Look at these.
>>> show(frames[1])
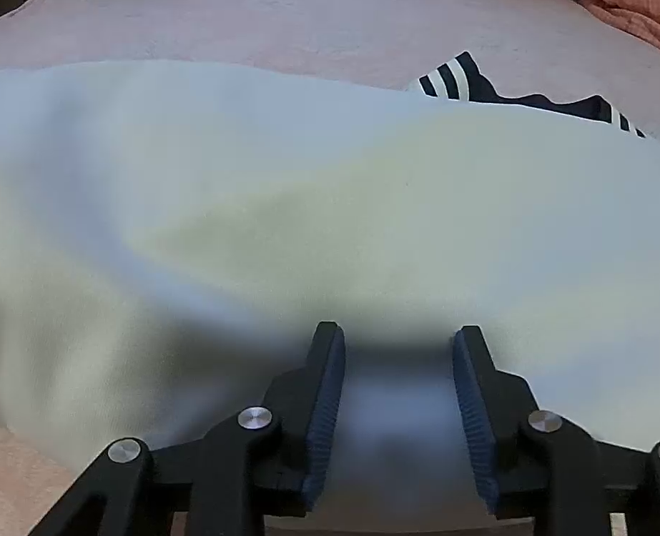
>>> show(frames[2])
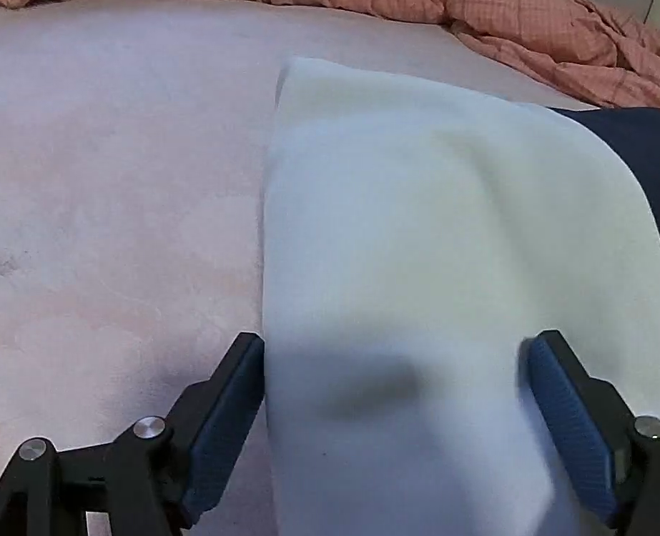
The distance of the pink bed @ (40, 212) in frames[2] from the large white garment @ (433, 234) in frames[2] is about 209 millimeters.
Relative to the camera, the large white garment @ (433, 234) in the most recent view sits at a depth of 135 millimeters.
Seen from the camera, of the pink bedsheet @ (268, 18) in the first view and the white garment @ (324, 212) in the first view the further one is the pink bedsheet.
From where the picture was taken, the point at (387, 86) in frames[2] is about 184 millimeters away.
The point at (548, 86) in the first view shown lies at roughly 323 millimeters from the camera.
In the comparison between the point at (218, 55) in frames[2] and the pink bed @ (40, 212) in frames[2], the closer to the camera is the pink bed @ (40, 212) in frames[2].
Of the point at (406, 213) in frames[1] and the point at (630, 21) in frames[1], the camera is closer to the point at (406, 213) in frames[1].
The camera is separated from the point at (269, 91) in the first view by 178 millimeters.
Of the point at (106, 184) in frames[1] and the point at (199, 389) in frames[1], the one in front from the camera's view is the point at (199, 389) in frames[1].
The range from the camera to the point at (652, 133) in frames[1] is 290 millimeters.
